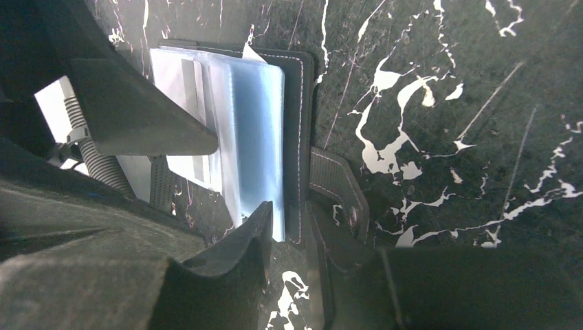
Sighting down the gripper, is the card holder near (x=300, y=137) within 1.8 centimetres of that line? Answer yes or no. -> No.
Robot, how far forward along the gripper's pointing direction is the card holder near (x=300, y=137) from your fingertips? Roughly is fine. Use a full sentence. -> Along where the gripper points, the separation between its tips and the card holder near (x=300, y=137) is 0.02 metres.
